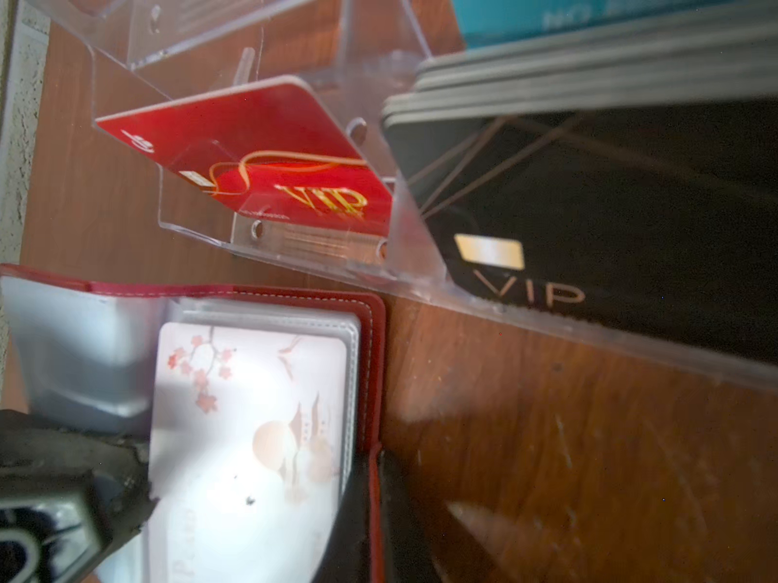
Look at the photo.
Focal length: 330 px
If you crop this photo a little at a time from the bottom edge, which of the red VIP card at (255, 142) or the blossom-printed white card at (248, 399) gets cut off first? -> the blossom-printed white card
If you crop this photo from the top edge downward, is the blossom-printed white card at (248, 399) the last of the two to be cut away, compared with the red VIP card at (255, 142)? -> yes
